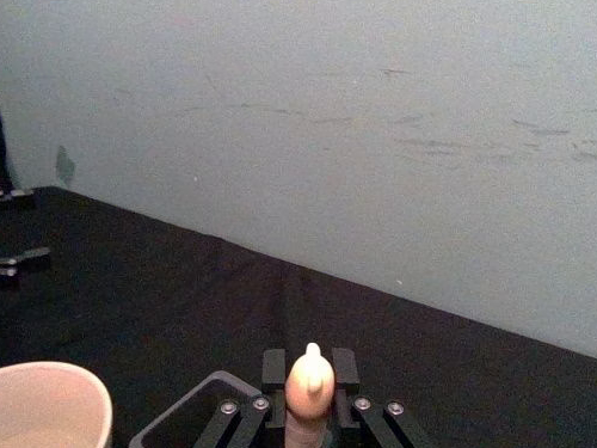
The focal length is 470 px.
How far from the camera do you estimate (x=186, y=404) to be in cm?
19.8

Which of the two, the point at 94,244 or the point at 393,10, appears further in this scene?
the point at 94,244

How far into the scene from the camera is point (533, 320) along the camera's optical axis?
0.41 m

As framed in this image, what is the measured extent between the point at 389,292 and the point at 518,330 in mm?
125

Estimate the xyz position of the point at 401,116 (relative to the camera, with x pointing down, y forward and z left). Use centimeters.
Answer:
(-9.4, 41.2, -9.0)

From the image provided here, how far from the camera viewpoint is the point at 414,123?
1.335 feet

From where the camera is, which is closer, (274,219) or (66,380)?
(66,380)

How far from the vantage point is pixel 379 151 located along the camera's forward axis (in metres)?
0.44

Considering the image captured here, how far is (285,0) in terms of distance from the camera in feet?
1.42

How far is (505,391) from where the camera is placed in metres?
0.36

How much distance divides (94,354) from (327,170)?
0.28m

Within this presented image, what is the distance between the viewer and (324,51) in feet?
1.41

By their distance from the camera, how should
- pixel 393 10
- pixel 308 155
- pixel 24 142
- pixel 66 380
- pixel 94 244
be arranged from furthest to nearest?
pixel 24 142 → pixel 94 244 → pixel 308 155 → pixel 393 10 → pixel 66 380

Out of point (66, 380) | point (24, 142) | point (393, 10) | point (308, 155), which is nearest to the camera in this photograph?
point (66, 380)

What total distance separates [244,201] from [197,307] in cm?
14.9

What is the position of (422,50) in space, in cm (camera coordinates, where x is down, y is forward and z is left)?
(-14.1, 38.0, -10.0)

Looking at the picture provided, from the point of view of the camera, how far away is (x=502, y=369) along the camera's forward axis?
0.38m

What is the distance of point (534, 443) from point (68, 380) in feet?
1.02

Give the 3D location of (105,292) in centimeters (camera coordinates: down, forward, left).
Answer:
(7.5, 51.1, 21.2)

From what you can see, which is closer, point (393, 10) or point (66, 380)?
point (66, 380)

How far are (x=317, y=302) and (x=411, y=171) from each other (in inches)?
6.20

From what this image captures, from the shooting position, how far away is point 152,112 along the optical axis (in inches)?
23.82

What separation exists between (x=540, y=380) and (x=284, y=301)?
231 mm
